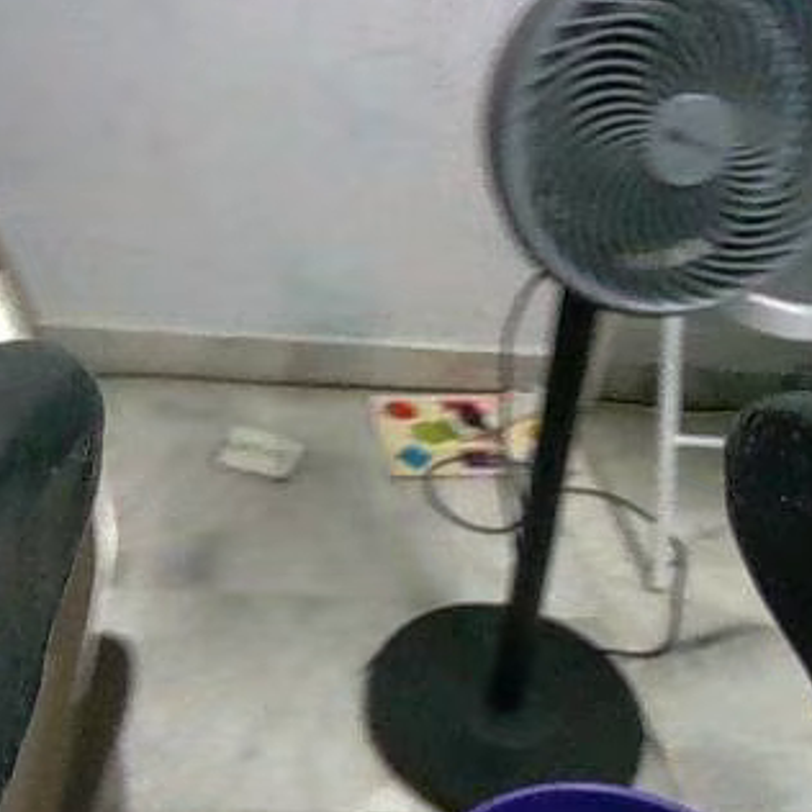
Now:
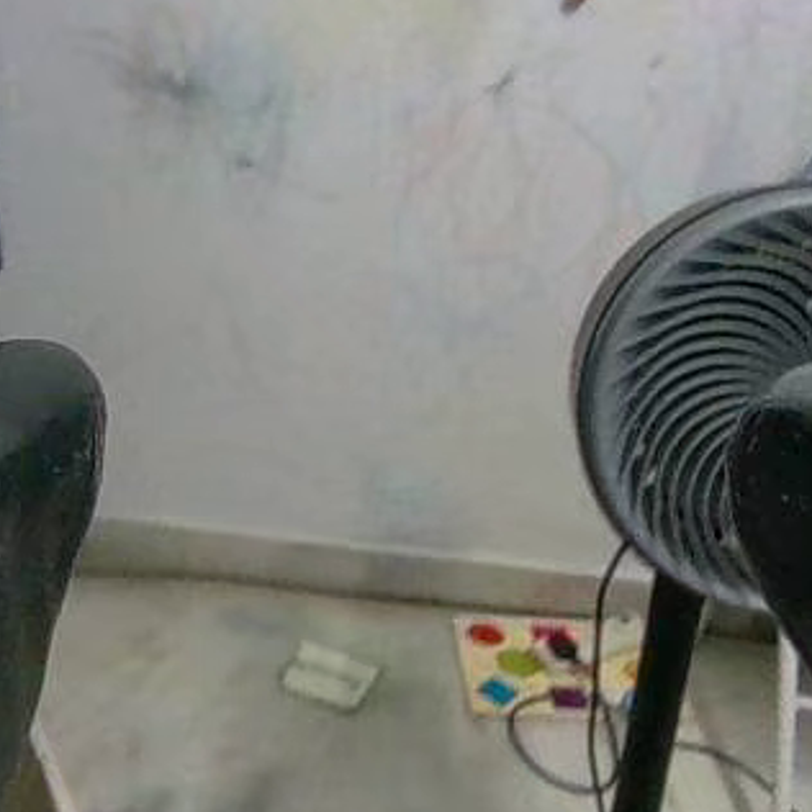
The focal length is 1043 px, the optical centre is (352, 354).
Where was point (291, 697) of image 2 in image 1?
[227, 472]
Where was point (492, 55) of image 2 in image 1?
out of view
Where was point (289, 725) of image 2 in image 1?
[226, 494]
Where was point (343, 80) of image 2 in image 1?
out of view
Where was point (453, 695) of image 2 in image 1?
[374, 462]
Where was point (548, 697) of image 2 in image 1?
[459, 459]
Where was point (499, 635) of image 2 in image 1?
[413, 411]
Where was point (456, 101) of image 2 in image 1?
out of view
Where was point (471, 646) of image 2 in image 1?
[388, 420]
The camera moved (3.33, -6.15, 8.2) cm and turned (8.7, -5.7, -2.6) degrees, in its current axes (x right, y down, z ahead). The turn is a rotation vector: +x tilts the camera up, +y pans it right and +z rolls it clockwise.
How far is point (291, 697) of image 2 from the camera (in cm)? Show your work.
Match in image 1: (227, 472)
Lens distortion: small
With the camera's turn undone = (227, 472) rotated by (-8.7, 5.7, 2.6) degrees = (320, 631)
Disparity in y = 631 - 697 = -66 px
Pixels from centre = 631 - 354 = 277 px
Depth = (focal length * move down - pixels from centre * move ahead) / disparity = (1043 * (-6.15) - 277 * 8.2) / (-66) = (-6414.45 - 2271.4) / (-66) = -8685.85 / (-66) = 131.6 cm
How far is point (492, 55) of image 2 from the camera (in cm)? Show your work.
Match in image 1: out of view, so can't triangulate
Depth by eye: about 125.8 cm
